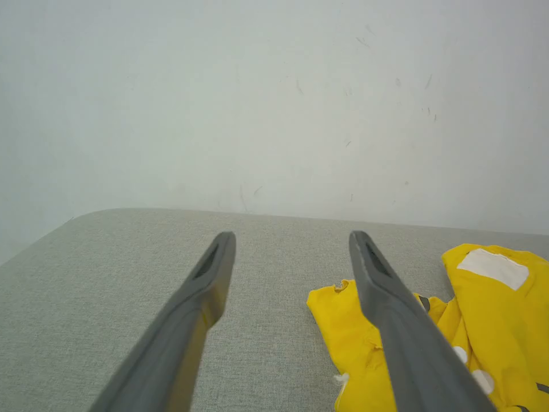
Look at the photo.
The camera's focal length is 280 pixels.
(1) How far back from the spot at pixel [390, 343] is the spot at pixel [333, 155] along the optical axis?
A) 34.0 cm
B) 56.2 cm
C) 12.5 cm
D) 20.6 cm
Solution: B
(2) Camera-to-spot at pixel [332, 71] range?
A) 55.9 cm
B) 122.8 cm
Solution: A
(3) Checking: how far is the spot at pixel [63, 285] from the spot at pixel [333, 155]?
A) 51.5 cm
B) 98.7 cm
C) 26.9 cm
D) 189.2 cm
Solution: A
(4) What distance separates the spot at pixel [294, 278] from the camera?
A) 64.5 cm
B) 33.9 cm
Solution: B
(5) I want to know how far the spot at pixel [533, 316] is from the camera.
A) 23.9 cm
B) 12.3 cm
Solution: A
